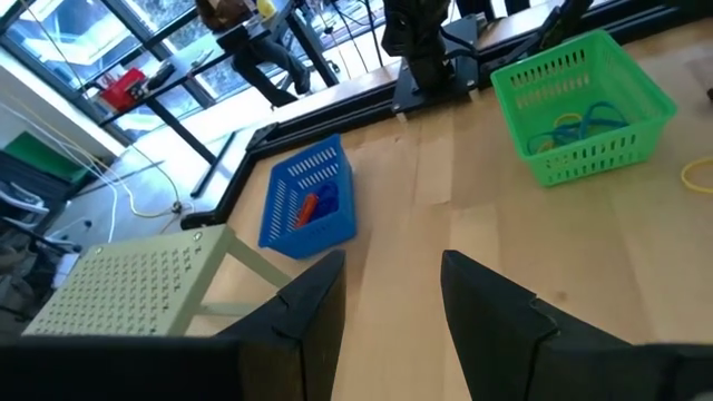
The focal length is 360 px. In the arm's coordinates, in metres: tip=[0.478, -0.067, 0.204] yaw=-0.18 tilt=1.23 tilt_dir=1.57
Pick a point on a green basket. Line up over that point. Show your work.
Green basket: pixel (585, 72)
Going straight down, the gripper lands: below the picture
Error right in the picture ≈ 0.179 m
Error up in the picture ≈ 0.317 m
Picture right, in the arm's axes = (cos(yaw), sin(yaw)) = (cos(-0.18), sin(-0.18)) = (0.984, -0.179)
Picture up, in the arm's axes = (-sin(yaw), cos(yaw)) = (0.179, 0.984)
Move = error right * picture right + error up * picture up = 0.179 * (0.984, -0.179) + 0.317 * (0.179, 0.984) = (0.233, 0.280) m
Goal = tip + move = (0.478, -0.067) + (0.233, 0.280) = (0.711, 0.213) m
Distance to move = sqrt(0.233^2 + 0.280^2) = 0.364 m
Already lined up (within 0.02 m)? 0.364 >= 0.02, so no
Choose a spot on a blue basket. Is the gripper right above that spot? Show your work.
Blue basket: pixel (318, 166)
Going straight down, the gripper lands: below the picture
Error right in the picture ≈ -0.166 m
Error up in the picture ≈ 0.357 m
Picture right, in the arm's axes = (cos(yaw), sin(yaw)) = (cos(-0.18), sin(-0.18)) = (0.984, -0.179)
Picture up, in the arm's axes = (-sin(yaw), cos(yaw)) = (0.179, 0.984)
Move = error right * picture right + error up * picture up = -0.166 * (0.984, -0.179) + 0.357 * (0.179, 0.984) = (-0.099, 0.381) m
Goal = tip + move = (0.478, -0.067) + (-0.099, 0.381) = (0.379, 0.314) m
Distance to move = sqrt((-0.099)^2 + 0.381^2) = 0.394 m
Lined up (within 0.02 m)? 0.394 >= 0.02, so no
